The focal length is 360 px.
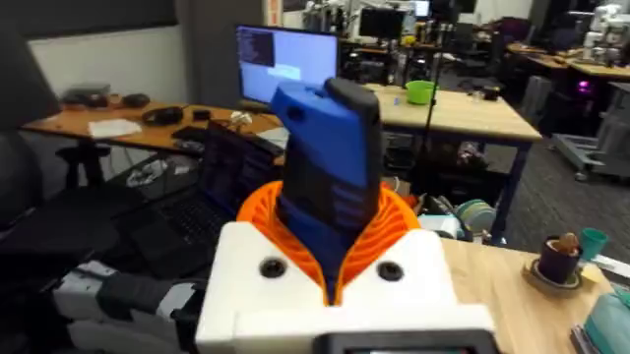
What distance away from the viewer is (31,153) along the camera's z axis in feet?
5.675

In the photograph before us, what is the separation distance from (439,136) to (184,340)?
2.163 meters

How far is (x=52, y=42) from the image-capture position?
2.132 meters

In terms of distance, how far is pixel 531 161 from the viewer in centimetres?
400.2

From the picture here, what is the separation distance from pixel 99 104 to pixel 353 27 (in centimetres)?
336.2

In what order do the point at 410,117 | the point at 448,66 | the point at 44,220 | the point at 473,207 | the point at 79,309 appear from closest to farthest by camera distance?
the point at 79,309
the point at 473,207
the point at 44,220
the point at 410,117
the point at 448,66

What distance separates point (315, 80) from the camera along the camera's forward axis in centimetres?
157.8

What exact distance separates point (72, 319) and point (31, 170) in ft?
5.286

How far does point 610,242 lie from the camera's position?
268.3 cm

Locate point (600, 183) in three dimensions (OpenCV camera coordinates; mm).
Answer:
(2838, 117, 3619)

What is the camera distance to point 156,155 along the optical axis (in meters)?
3.230

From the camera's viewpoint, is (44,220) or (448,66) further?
(448,66)

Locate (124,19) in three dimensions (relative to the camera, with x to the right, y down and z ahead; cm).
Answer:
(-145.5, -114.3, 268.4)

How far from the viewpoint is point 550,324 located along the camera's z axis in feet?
2.453

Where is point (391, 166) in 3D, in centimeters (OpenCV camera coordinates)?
(58.3, -4.2, 291.7)

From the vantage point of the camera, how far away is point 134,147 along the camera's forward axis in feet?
5.519

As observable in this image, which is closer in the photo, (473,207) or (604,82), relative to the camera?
(473,207)

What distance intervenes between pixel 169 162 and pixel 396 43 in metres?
3.409

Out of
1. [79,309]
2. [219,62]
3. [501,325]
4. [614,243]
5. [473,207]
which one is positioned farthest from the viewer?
[219,62]

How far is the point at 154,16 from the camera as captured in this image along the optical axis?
300.4 cm

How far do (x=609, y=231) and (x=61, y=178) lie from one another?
12.715 ft

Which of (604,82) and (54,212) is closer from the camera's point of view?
(54,212)

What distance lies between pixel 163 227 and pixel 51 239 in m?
0.893
